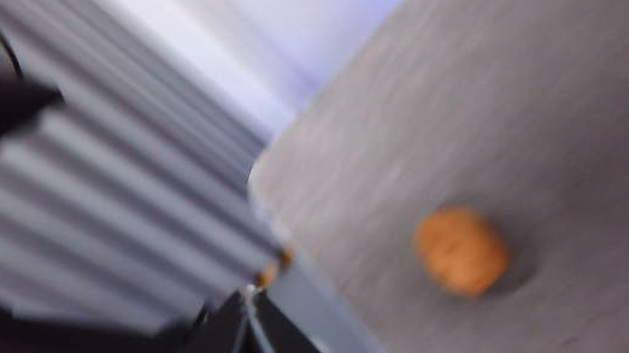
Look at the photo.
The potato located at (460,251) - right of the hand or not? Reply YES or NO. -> YES.
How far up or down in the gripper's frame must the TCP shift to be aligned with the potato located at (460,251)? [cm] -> Down 13.3 centimetres.
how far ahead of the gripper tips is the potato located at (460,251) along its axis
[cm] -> 29.1 centimetres.
